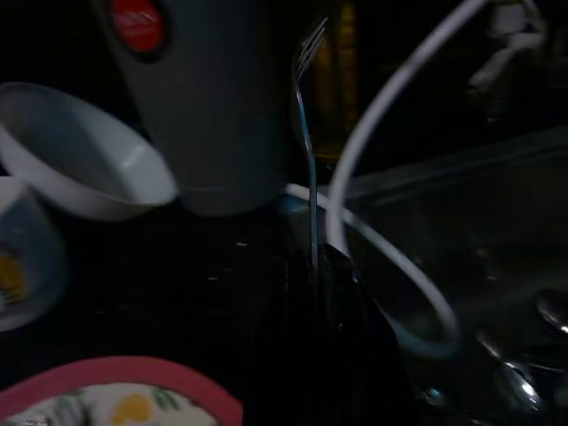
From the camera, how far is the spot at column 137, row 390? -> 176 millimetres
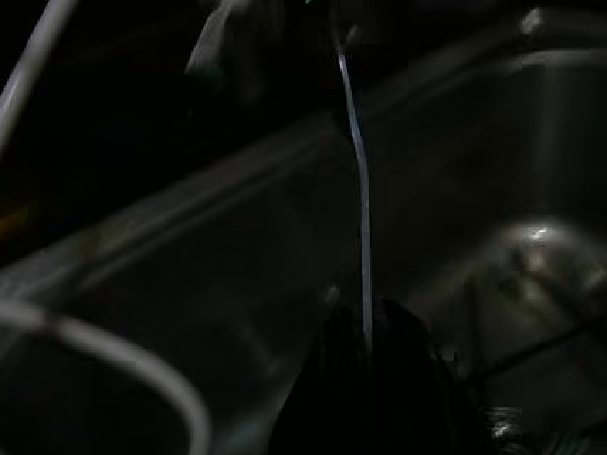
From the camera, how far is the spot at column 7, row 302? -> 312 millimetres
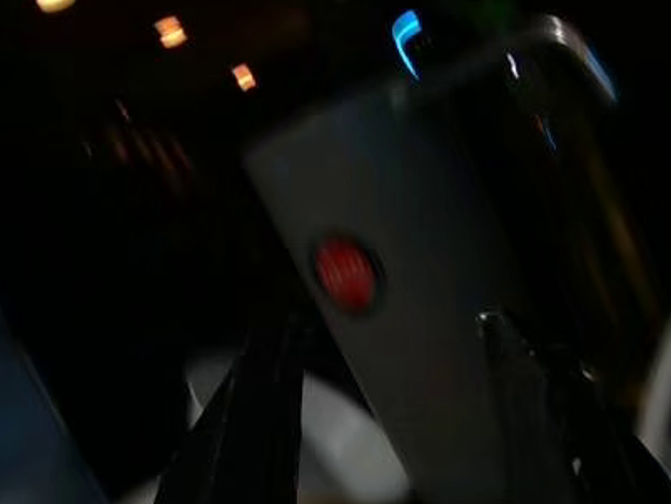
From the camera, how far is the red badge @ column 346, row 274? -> 361 millimetres
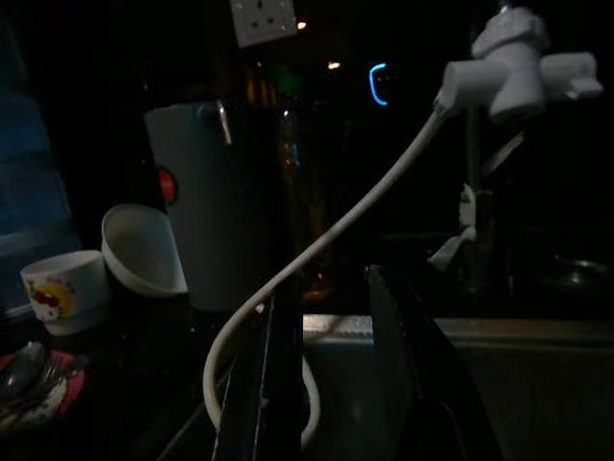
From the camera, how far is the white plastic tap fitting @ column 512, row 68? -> 227 millimetres
